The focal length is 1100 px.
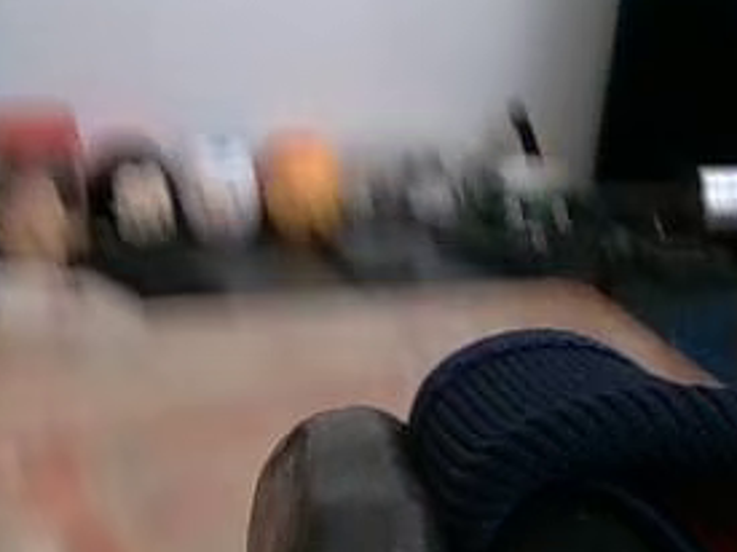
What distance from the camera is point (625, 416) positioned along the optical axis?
7.1 cm

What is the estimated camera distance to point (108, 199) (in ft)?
4.109

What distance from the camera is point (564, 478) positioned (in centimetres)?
7.0

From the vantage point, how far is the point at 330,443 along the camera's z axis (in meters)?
0.083

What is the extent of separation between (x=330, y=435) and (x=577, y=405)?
0.072ft

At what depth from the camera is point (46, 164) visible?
116.0 cm

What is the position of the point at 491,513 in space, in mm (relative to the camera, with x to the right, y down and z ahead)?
(8, 15, 70)

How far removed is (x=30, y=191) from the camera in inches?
46.43

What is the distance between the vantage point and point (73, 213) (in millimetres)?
1208

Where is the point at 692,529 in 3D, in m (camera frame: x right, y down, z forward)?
(0.022, 0.017, 0.072)

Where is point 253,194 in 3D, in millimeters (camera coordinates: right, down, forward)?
(-136, -95, 1306)

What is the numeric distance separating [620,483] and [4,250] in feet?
3.779

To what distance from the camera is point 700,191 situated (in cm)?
65.8

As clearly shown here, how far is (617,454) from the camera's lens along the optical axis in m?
0.070
